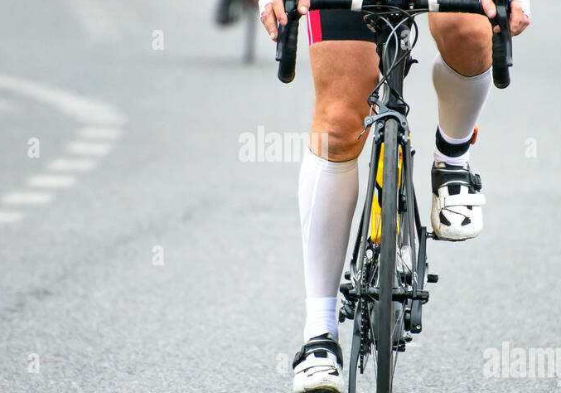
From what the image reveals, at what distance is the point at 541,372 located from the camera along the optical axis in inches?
217

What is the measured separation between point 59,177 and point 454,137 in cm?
422

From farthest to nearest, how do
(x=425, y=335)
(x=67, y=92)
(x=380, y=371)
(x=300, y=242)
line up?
(x=67, y=92) → (x=300, y=242) → (x=425, y=335) → (x=380, y=371)

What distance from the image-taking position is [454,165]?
5147 millimetres

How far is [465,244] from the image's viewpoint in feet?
25.1

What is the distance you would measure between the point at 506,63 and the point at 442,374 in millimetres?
1429

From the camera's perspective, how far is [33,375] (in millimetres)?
5496

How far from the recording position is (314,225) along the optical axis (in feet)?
15.9

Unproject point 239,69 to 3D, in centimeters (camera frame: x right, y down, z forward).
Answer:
(-29, -91, 1284)

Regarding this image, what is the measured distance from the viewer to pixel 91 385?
539 centimetres

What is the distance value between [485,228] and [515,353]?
2.21 metres

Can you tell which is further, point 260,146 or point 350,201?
point 260,146

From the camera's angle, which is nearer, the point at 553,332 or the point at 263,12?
the point at 263,12

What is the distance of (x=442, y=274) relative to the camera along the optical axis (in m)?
7.03

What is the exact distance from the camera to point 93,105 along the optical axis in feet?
36.9

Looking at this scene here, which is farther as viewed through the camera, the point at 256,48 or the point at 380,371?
the point at 256,48

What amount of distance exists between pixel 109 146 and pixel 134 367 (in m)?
4.40

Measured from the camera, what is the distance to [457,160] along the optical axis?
5.14m

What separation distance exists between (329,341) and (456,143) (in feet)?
2.49

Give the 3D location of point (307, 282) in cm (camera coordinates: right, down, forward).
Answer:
(7, 23, 488)

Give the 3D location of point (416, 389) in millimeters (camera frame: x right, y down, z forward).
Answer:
(405, 574, 5342)

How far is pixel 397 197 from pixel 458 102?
0.66 meters

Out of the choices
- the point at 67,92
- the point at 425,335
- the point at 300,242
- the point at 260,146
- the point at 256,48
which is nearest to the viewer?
the point at 425,335
